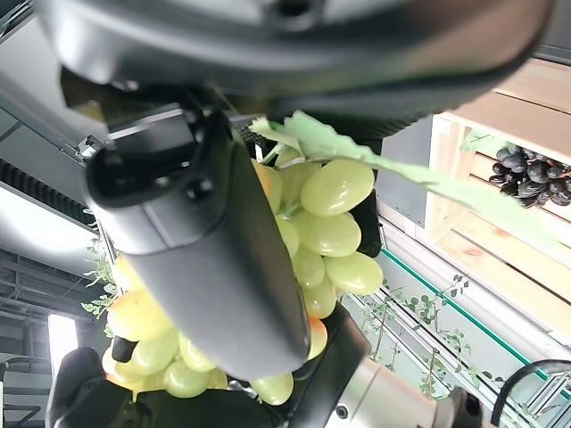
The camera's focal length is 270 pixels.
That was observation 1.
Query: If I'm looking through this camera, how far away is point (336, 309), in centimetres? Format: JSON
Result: {"estimate_cm": 15.8}
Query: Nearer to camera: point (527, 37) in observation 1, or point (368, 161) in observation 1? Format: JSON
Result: {"estimate": "point (527, 37) in observation 1"}
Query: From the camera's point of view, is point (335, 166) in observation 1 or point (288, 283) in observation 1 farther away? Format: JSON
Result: {"estimate": "point (335, 166) in observation 1"}
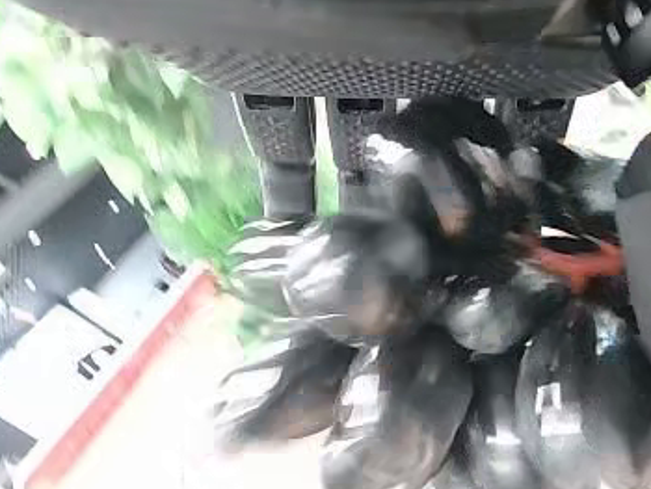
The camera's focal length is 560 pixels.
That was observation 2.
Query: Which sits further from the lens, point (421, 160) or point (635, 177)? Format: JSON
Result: {"estimate": "point (421, 160)"}
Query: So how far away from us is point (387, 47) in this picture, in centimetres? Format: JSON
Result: {"estimate_cm": 6.4}
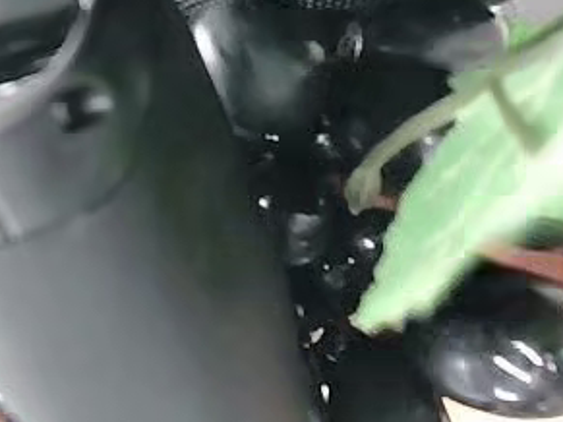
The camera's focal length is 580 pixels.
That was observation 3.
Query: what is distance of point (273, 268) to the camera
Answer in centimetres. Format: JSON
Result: {"estimate_cm": 7.6}
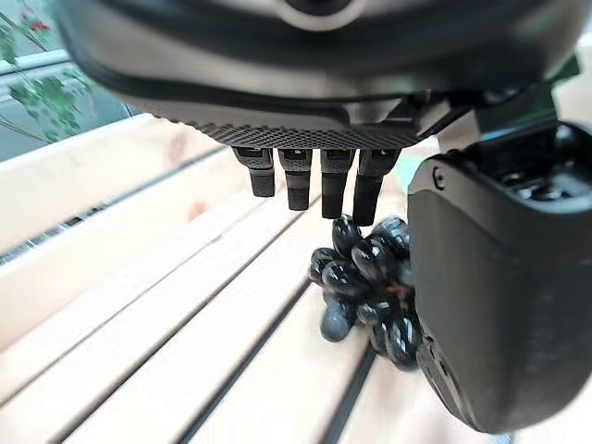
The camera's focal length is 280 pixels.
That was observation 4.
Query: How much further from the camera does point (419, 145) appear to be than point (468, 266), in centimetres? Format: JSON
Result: {"estimate_cm": 19.9}
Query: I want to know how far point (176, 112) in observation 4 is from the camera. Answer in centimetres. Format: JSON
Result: {"estimate_cm": 5.7}
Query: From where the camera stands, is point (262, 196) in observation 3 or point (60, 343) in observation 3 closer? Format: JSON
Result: {"estimate": "point (60, 343) in observation 3"}
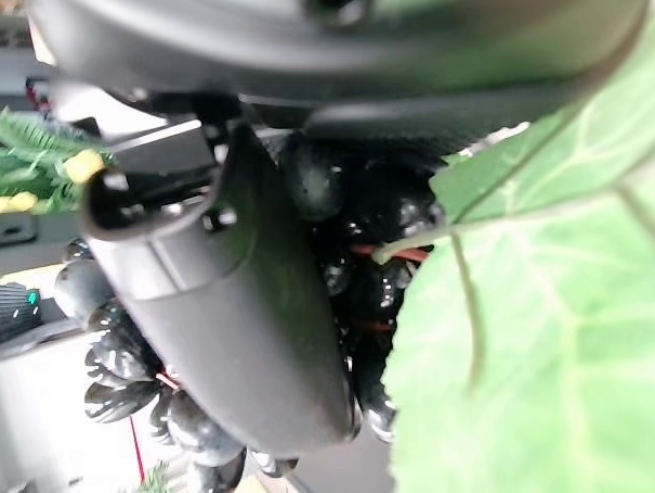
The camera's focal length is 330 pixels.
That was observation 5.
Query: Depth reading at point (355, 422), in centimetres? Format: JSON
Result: {"estimate_cm": 9.2}
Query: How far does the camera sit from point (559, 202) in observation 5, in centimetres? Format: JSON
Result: {"estimate_cm": 5.0}
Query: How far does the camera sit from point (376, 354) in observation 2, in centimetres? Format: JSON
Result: {"estimate_cm": 8.7}
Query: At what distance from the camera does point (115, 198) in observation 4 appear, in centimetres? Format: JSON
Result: {"estimate_cm": 27.4}
